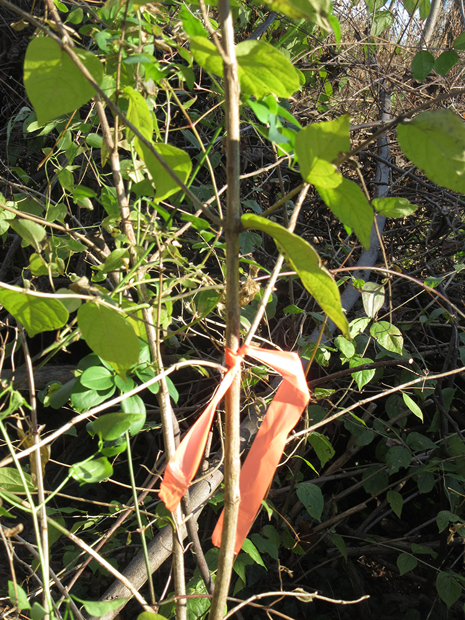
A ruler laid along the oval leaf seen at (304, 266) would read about 4 in.
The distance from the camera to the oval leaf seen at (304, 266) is 15 in.
